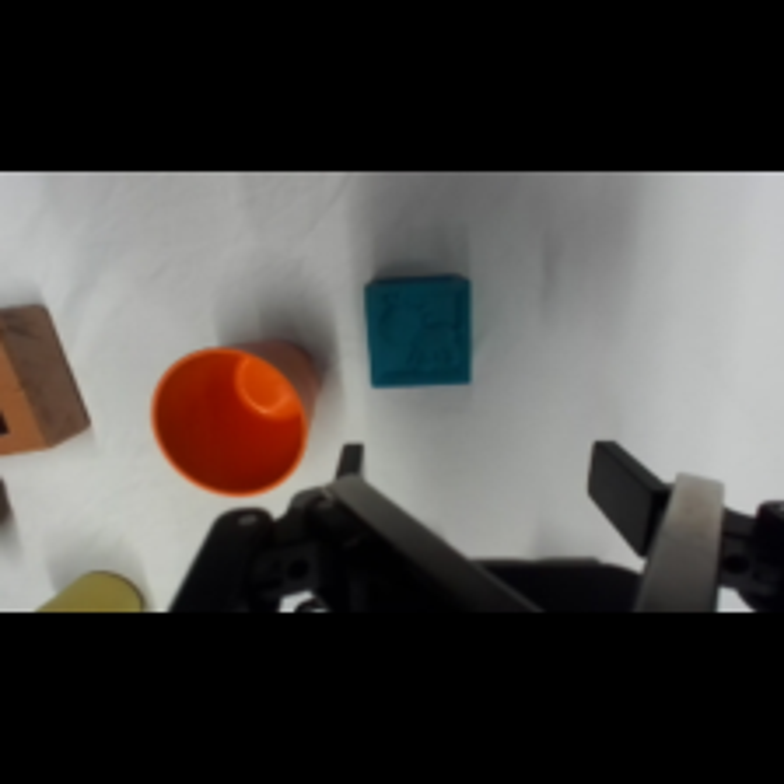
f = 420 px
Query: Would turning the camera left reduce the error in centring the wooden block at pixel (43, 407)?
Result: yes
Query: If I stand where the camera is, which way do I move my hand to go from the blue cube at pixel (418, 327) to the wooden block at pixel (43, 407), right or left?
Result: left
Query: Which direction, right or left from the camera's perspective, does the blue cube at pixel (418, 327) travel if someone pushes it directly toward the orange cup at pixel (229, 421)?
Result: left
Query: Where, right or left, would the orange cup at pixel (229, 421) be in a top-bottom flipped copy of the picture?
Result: left
